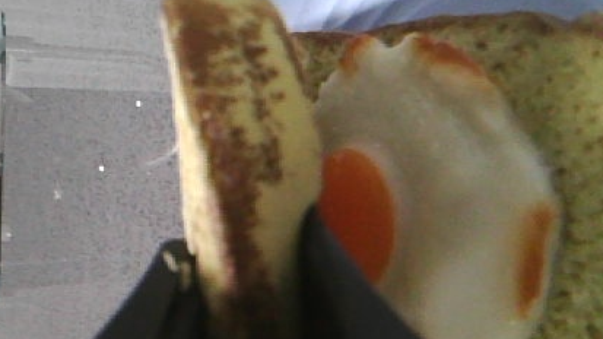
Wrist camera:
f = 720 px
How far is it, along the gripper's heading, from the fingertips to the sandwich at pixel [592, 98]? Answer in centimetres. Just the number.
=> 3.3
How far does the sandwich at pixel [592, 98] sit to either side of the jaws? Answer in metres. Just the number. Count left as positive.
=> -0.066
